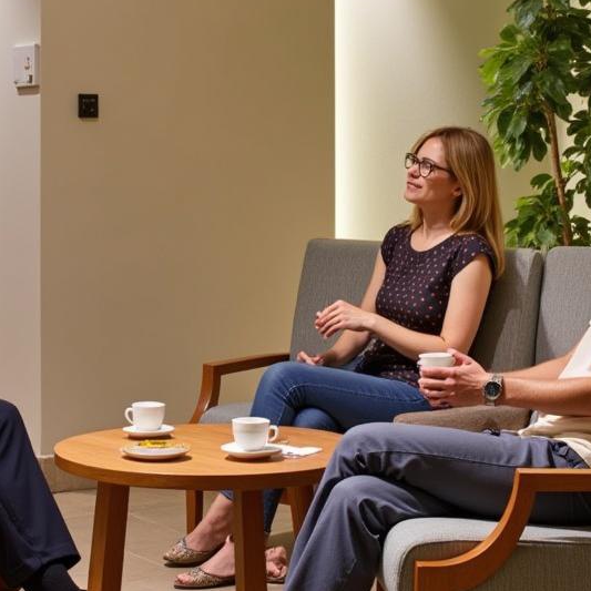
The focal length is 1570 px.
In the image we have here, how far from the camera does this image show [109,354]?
5.33 meters

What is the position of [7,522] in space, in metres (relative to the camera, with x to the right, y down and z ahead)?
(-0.67, 0.53, 3.65)

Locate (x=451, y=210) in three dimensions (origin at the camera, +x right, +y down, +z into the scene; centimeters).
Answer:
(41, -23, 418)

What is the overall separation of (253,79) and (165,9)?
1.41ft

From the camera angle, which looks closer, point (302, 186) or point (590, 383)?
point (590, 383)

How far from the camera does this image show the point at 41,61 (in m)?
5.07

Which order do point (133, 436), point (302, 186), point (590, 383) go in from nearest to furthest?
point (590, 383) < point (133, 436) < point (302, 186)

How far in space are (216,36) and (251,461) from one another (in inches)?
99.7

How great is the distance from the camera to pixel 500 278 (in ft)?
13.4

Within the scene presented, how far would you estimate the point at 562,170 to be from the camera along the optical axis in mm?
6069

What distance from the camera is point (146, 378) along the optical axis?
17.8 ft

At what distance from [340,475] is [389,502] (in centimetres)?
12

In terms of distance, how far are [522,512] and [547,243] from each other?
322 cm

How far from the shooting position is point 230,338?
18.4 ft

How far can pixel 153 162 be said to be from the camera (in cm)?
537

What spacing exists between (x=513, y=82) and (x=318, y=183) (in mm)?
818

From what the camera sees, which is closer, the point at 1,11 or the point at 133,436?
the point at 133,436

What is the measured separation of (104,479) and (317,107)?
2.82m

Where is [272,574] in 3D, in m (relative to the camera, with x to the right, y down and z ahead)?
(-0.06, 0.72, 4.11)

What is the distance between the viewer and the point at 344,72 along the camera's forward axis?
6071 millimetres

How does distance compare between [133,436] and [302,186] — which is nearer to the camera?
[133,436]

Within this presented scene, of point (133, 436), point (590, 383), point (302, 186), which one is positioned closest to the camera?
point (590, 383)

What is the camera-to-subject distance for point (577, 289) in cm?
387
